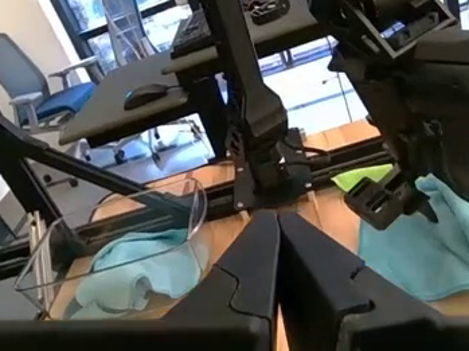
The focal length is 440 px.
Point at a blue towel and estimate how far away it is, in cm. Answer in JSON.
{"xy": [148, 262], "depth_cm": 53.0}
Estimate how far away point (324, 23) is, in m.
0.358
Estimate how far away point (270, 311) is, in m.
0.062
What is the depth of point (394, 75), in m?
0.344
